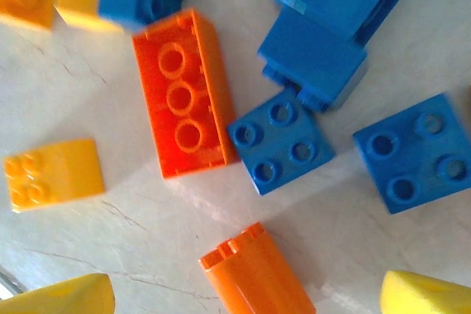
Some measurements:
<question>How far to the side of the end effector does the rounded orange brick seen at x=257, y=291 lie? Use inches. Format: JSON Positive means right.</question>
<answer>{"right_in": 0.2}</answer>
